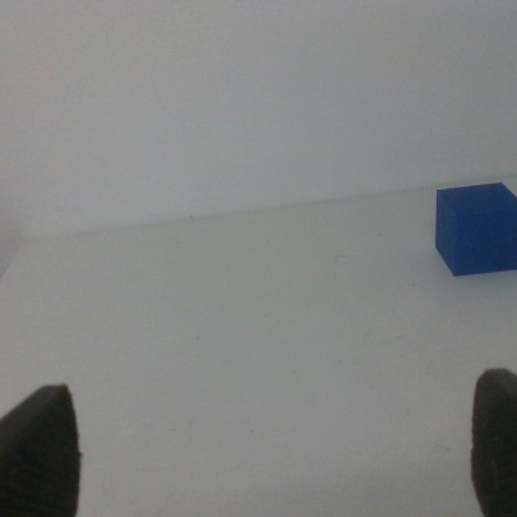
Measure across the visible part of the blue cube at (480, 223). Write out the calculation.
Real span ≈ 7.0 cm
Edges: (476, 185), (486, 272)
Apparent span = √((486 − 476)² + (272 − 185)²) = 88 px
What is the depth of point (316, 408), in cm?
38.6
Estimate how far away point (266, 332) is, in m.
0.465
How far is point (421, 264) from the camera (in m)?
0.523
